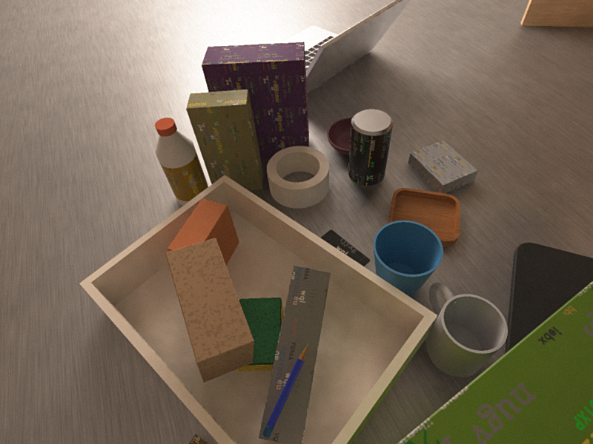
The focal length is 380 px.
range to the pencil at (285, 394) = 41.3 centimetres
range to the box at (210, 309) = 41.7 centimetres
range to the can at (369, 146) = 61.4 centimetres
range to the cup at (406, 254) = 56.6 centimetres
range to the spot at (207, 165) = 65.1 centimetres
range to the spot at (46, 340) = 54.5 centimetres
